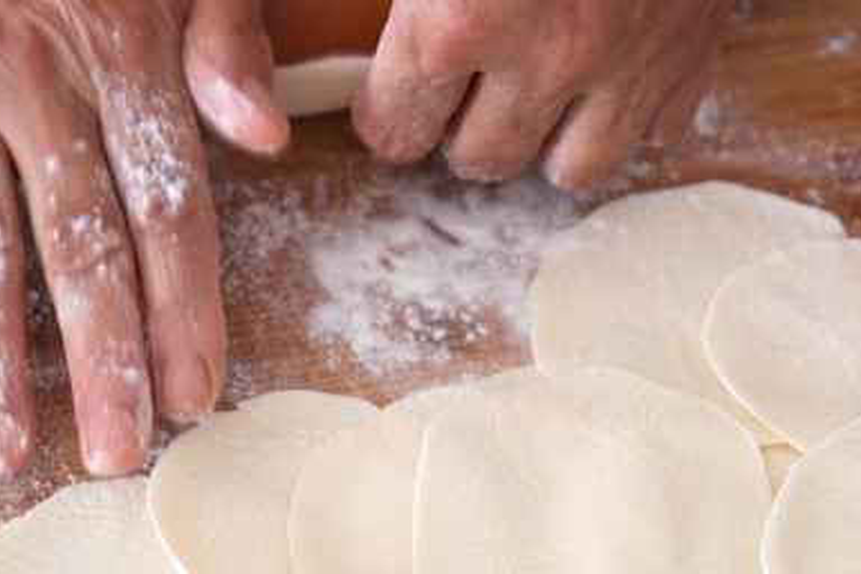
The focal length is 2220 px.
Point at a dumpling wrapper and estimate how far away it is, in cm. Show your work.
Pixel: (658, 281)
Opposite edges: (534, 348), (815, 207)
Apparent size = √((815 − 534)² + (348 − 207)²) = 314 px
Real size ≈ 7.3 cm
Distance = focal length × real size ÷ apparent size = 2220 × 7.3 ÷ 314 = 51.6 cm
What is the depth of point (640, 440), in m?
0.474
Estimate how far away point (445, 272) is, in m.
0.525
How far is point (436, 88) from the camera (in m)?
0.502
